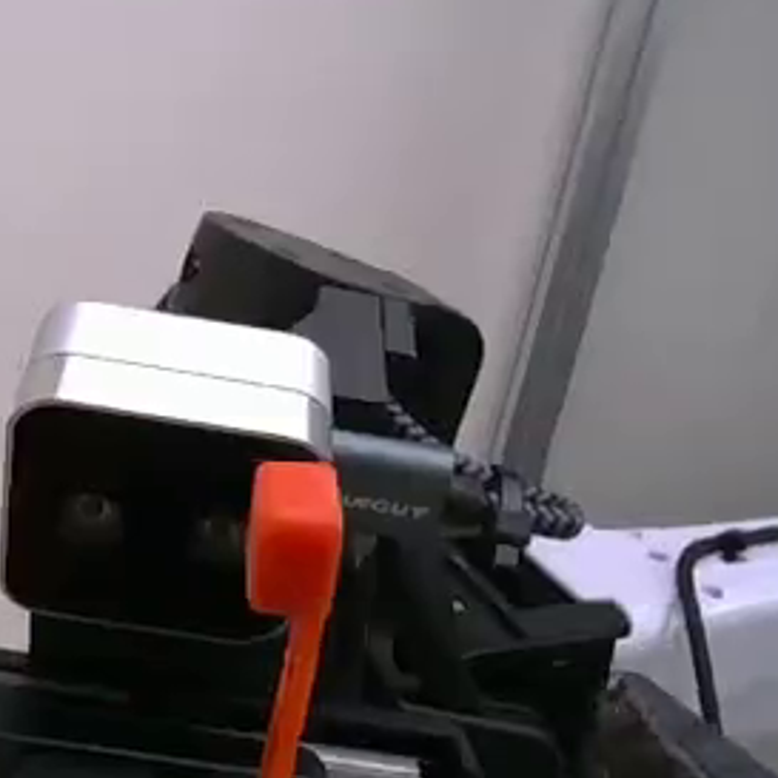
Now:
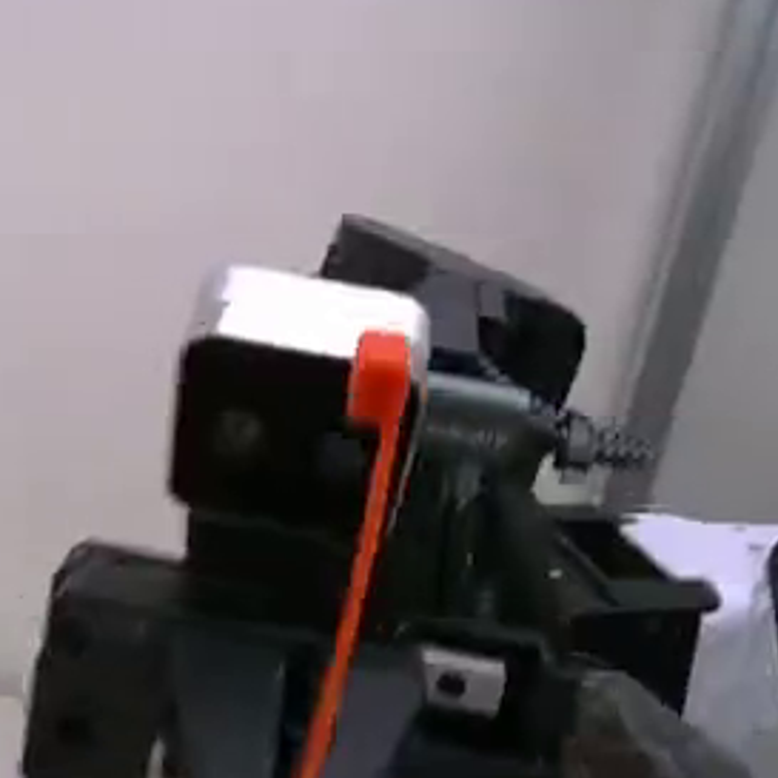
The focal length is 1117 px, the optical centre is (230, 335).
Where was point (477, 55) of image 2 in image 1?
[363, 37]
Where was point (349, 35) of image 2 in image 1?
[232, 16]
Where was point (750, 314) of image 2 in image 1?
[637, 297]
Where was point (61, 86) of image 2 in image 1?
out of view
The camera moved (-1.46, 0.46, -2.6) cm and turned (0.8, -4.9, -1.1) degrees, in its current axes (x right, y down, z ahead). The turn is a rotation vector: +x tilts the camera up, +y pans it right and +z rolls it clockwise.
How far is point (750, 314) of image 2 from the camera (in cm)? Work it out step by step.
In image 1: (637, 297)
Lens distortion: small
Without the rotation = (637, 297) rotated by (-0.8, 4.9, 1.1) degrees = (749, 321)
Parallax in y = 321 - 314 = 7 px, too small to triangulate
Depth ≈ 92.6 cm
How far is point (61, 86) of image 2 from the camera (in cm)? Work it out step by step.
In image 1: out of view, so can't triangulate
Depth ≈ 87.5 cm
